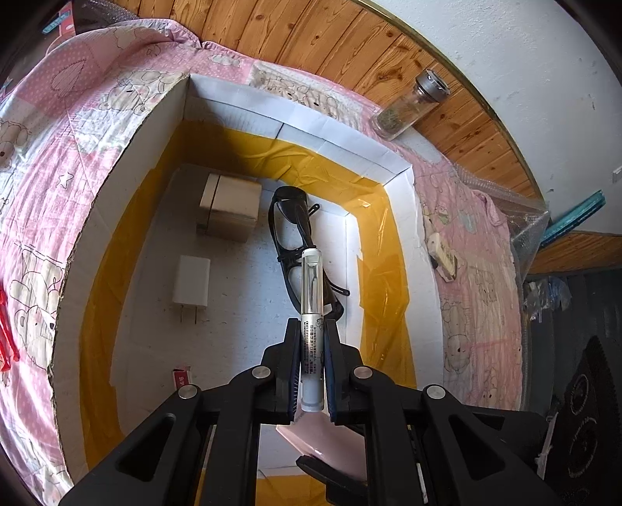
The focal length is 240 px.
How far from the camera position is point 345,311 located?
0.262 metres

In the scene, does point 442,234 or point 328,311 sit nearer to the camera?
point 328,311

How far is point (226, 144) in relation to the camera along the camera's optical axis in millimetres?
195

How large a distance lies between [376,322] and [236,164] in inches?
8.29

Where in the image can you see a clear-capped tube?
[312,311]

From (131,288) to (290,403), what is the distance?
16.5 cm

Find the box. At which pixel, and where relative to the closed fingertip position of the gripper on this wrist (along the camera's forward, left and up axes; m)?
(117,202), offset (-0.032, 0.109, 0.069)

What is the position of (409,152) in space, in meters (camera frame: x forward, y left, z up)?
(0.482, -0.230, 0.259)

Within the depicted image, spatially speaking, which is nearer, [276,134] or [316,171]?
[276,134]

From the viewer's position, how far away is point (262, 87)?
331 millimetres

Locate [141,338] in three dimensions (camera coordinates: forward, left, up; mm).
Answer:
(161, 146, -64)

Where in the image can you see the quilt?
[78, 101]

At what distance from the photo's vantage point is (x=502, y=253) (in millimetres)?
616

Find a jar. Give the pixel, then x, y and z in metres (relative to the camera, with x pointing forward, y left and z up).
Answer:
[412,105], at (0.362, -0.199, 0.309)

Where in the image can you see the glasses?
(299,249)

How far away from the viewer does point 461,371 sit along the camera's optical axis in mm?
338

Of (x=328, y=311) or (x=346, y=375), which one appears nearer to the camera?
(x=346, y=375)

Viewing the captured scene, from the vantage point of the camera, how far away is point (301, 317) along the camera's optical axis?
0.366ft

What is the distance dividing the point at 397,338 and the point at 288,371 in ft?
0.462

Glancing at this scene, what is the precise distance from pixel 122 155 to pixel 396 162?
22.4 cm

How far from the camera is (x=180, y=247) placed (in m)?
0.200

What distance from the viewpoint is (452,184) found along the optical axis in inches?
21.72

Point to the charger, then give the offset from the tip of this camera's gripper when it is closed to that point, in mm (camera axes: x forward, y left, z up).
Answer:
(191,282), offset (49, 99, 19)
